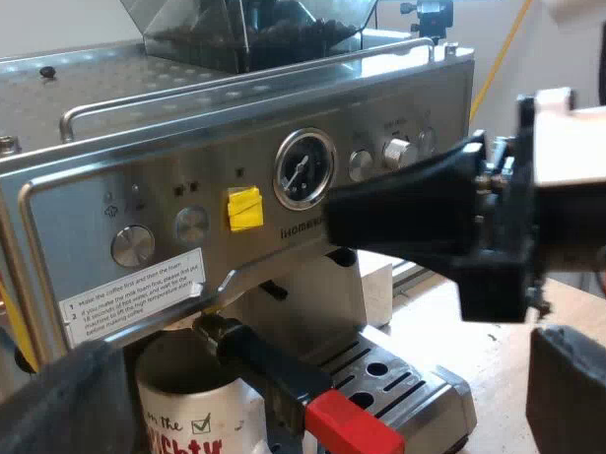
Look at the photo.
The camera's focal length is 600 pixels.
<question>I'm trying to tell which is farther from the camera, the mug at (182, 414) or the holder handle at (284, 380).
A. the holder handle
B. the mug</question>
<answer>B</answer>
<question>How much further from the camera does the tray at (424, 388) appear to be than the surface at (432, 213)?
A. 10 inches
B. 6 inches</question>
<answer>A</answer>
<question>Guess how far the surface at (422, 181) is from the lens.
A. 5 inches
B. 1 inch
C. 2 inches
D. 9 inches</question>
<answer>D</answer>
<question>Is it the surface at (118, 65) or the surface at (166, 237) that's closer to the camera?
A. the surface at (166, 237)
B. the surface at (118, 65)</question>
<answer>A</answer>
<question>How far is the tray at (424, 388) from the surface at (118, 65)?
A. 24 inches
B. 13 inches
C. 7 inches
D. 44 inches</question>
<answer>B</answer>
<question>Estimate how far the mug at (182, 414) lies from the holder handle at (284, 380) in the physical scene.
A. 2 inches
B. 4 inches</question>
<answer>B</answer>
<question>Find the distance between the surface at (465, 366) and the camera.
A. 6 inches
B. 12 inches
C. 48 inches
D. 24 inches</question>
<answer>D</answer>
